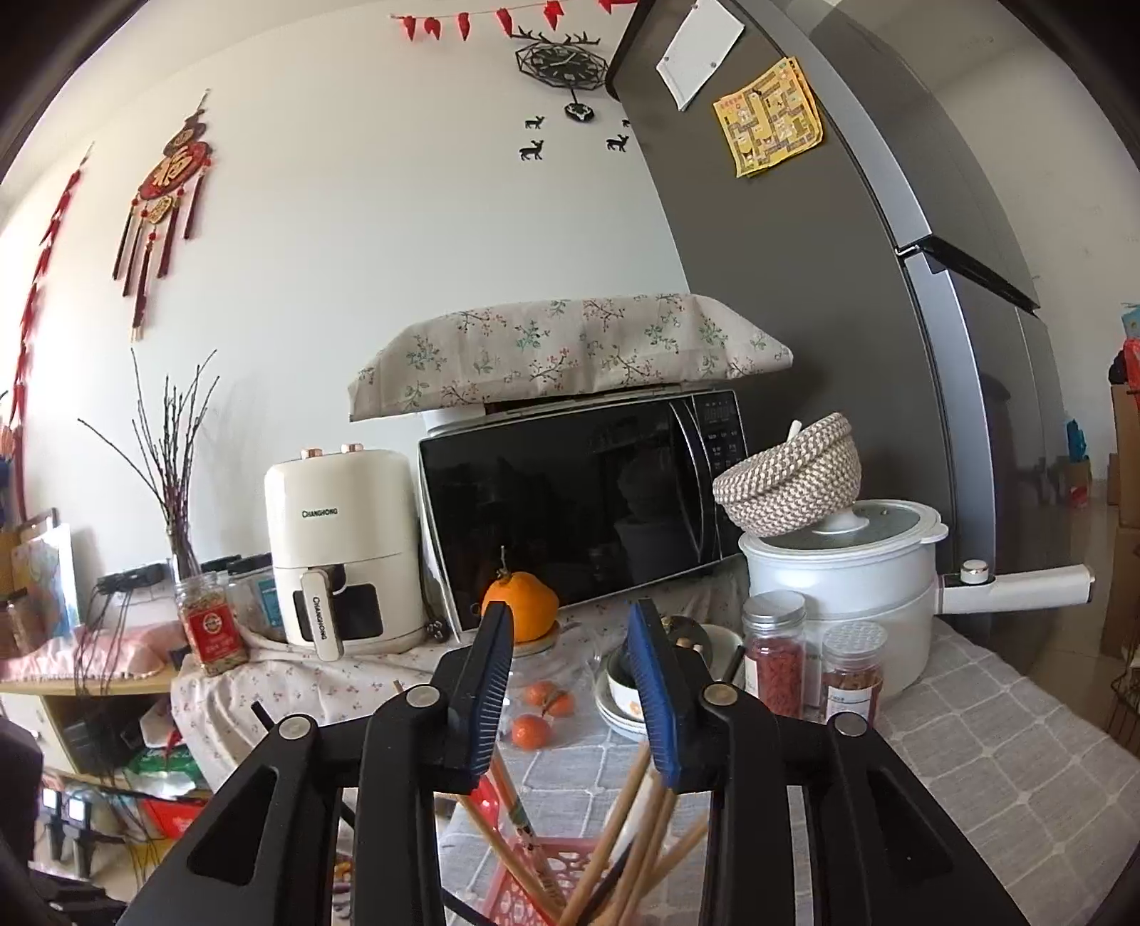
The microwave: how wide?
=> 25.7 cm
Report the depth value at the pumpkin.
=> 42.2 cm
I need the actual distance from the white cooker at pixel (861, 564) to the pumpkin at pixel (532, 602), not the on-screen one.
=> 30.8 cm
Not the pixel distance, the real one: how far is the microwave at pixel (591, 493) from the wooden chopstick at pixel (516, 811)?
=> 40.8 cm
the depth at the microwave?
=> 55.2 cm
